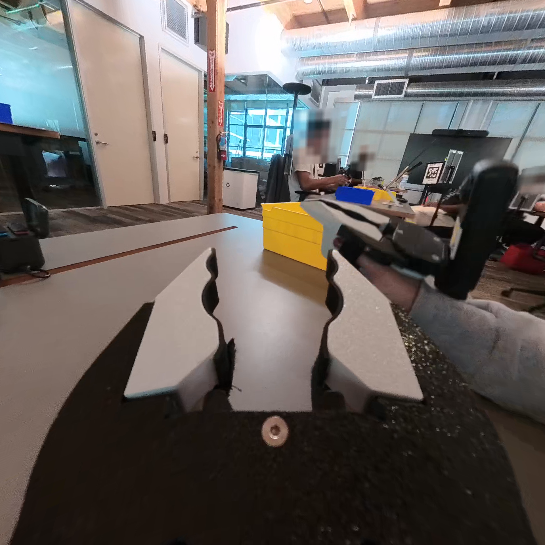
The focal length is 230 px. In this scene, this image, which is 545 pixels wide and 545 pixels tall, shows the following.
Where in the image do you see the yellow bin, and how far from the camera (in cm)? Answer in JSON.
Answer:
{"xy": [289, 236], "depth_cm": 48.4}

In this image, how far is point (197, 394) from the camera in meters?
0.07

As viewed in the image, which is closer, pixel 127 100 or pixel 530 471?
pixel 530 471

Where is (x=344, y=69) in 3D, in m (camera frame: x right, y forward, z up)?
(1.398, 4.426, 3.926)

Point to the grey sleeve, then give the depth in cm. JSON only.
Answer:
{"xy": [471, 339], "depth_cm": 21.3}

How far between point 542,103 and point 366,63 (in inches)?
141.04

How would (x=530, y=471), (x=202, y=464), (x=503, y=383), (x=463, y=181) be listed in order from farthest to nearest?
(x=463, y=181) → (x=503, y=383) → (x=530, y=471) → (x=202, y=464)

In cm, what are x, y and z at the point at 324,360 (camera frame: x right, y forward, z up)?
(1.7, 7.3, -2.8)

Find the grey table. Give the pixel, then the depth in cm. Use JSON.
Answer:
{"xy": [88, 309], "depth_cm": 26.6}

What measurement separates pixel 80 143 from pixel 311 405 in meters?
4.38

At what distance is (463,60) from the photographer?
144.84 inches

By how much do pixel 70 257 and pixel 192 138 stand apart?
17.011 ft

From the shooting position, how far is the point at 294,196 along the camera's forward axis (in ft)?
7.16

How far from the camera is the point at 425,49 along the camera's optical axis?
3.80 metres

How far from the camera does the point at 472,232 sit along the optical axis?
19.1 cm

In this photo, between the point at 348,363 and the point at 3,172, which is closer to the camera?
the point at 348,363

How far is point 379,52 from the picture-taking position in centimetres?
410.1

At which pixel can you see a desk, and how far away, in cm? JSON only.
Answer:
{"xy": [241, 233], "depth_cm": 65.5}

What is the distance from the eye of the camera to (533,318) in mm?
212

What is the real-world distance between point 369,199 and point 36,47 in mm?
3975

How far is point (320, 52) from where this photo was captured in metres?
4.03
